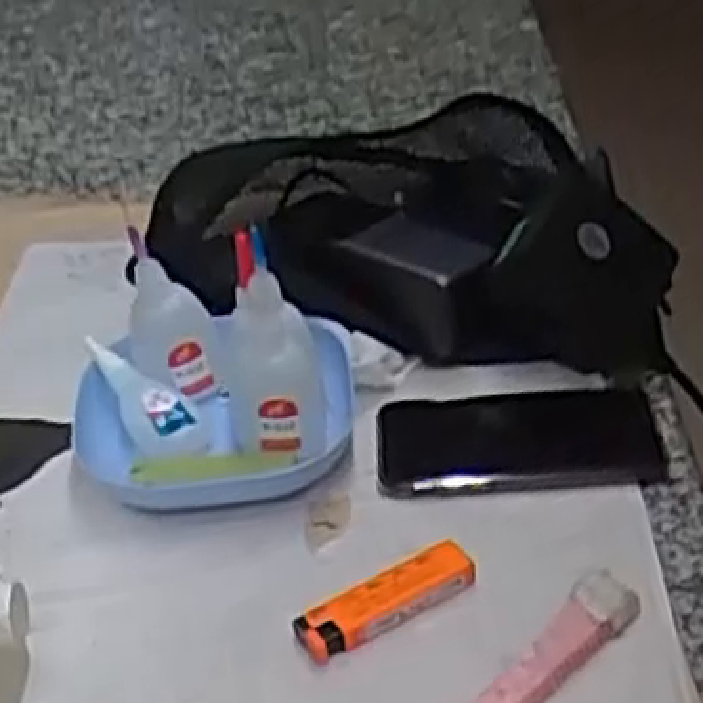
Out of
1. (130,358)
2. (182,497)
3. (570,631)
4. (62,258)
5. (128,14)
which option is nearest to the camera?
(570,631)

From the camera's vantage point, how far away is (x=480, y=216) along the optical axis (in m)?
0.724

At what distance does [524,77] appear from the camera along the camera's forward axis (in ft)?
3.296

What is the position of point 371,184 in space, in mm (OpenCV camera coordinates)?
(13, -103, 781)

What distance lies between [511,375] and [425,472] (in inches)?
3.59

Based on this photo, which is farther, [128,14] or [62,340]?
[128,14]

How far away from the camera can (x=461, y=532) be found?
1.875ft

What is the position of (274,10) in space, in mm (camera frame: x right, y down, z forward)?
(-69, -304, 1147)

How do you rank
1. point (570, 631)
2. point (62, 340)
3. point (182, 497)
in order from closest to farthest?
1. point (570, 631)
2. point (182, 497)
3. point (62, 340)

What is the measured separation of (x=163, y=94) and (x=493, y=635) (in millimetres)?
642

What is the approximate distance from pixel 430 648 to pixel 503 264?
218 mm

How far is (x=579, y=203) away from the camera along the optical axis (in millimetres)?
674

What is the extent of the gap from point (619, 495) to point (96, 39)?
2.518 ft

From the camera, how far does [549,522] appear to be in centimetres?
57.0

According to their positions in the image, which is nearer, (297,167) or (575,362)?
(575,362)

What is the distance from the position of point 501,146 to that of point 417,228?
0.600 feet

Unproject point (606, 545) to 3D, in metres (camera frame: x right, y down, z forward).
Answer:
(0.114, 0.087, 0.552)

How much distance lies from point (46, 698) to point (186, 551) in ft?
0.334

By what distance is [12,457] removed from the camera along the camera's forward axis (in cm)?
64.0

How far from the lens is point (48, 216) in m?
0.859

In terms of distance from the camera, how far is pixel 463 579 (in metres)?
0.539

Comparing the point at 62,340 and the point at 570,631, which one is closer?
the point at 570,631

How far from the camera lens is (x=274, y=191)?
0.749 m
